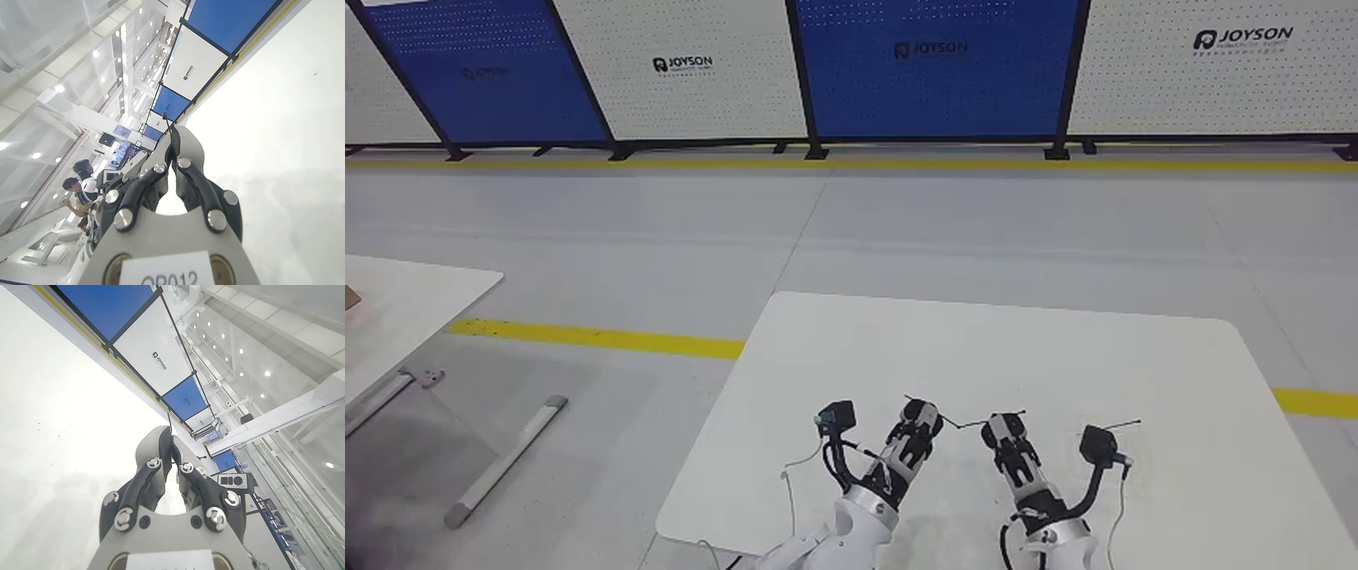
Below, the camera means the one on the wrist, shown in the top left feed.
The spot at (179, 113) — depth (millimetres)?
3747 mm.

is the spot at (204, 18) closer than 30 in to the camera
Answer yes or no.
No.

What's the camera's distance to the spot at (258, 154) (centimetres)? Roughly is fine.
21 cm.

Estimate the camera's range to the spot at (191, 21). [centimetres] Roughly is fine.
189 cm.

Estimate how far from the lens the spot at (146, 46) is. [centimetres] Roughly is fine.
606 cm.

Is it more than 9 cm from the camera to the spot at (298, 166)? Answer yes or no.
Yes.

